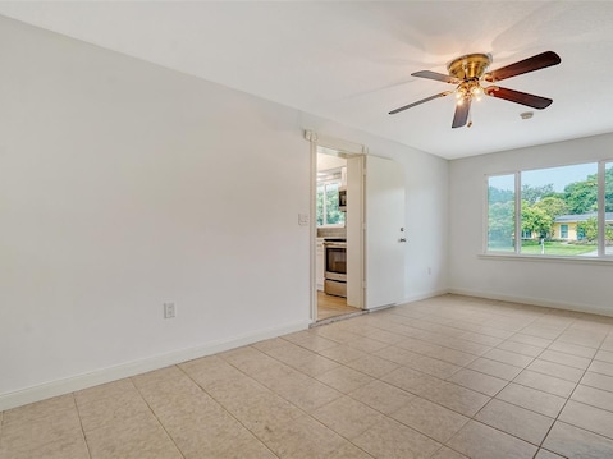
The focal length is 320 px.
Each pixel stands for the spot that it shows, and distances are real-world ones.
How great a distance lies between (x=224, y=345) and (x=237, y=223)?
43.7 inches

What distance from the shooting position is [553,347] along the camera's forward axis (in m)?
2.89

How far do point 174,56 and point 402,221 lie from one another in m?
3.50

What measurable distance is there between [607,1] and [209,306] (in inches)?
133

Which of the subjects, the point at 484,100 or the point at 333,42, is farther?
the point at 484,100

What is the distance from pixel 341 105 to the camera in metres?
3.29

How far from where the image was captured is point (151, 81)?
2525 millimetres

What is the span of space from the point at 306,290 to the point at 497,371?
1.88 metres

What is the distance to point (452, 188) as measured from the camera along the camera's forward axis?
5618mm

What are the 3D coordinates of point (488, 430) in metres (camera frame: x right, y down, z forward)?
(0.98, 1.09, 1.68)

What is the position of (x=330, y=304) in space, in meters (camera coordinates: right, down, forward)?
(0.35, 1.07, 4.50)

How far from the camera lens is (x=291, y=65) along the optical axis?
8.24 ft

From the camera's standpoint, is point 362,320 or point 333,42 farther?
point 362,320

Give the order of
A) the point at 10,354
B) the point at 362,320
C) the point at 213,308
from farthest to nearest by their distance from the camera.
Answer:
the point at 362,320
the point at 213,308
the point at 10,354

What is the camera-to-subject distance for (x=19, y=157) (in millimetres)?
2061

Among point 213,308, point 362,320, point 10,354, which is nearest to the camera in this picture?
point 10,354

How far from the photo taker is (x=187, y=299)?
2686mm

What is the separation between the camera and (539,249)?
4.65 m

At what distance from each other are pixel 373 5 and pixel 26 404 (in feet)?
10.5

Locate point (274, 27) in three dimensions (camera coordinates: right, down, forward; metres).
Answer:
(-0.20, -1.30, 2.05)

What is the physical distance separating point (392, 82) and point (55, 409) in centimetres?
336

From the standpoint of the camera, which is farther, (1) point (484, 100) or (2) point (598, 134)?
(2) point (598, 134)

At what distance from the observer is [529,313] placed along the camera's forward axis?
13.4 feet
